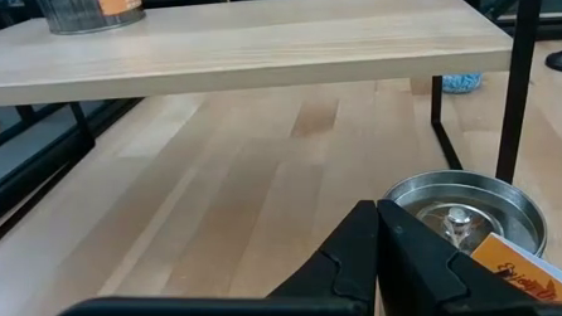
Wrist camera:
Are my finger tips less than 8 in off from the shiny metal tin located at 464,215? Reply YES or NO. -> YES.
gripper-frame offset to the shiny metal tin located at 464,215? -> 2.1 in to the right, 1.8 in down and 3.2 in forward.
